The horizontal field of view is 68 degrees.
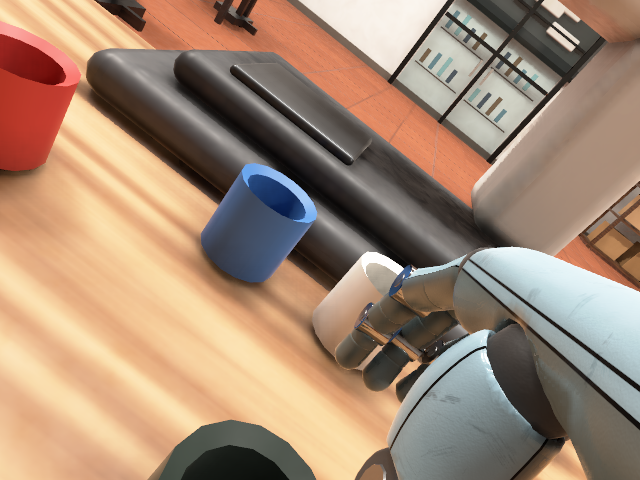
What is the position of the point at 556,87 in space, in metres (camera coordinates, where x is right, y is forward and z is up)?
(4.357, 8.676, 2.810)

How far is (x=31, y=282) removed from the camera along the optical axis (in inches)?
10.74

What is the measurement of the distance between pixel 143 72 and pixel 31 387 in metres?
0.333

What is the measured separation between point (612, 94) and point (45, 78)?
1.814 ft

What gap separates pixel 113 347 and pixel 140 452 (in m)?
0.064

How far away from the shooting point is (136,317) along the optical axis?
299mm

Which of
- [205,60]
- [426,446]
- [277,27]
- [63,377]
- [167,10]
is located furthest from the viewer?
[277,27]

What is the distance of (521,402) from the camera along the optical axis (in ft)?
0.311

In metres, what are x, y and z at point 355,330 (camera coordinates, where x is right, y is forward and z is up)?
(0.018, 0.233, -0.045)

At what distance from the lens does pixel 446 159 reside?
6615 mm

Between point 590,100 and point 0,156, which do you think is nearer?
point 0,156

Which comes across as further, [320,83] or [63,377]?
[320,83]

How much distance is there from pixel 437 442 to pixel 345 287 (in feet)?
0.917

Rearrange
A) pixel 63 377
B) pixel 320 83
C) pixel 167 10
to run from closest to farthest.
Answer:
pixel 63 377 < pixel 167 10 < pixel 320 83

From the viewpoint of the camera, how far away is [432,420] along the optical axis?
10.2 cm

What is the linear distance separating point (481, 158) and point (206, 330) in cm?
967.1

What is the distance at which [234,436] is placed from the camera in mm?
190

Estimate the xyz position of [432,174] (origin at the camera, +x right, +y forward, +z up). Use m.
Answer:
(1.256, 5.258, 0.731)

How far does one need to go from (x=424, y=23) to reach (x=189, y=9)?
6.152 metres

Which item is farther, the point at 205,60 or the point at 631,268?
the point at 631,268

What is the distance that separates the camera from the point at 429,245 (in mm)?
479

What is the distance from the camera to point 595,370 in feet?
0.241

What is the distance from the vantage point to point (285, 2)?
29.510ft
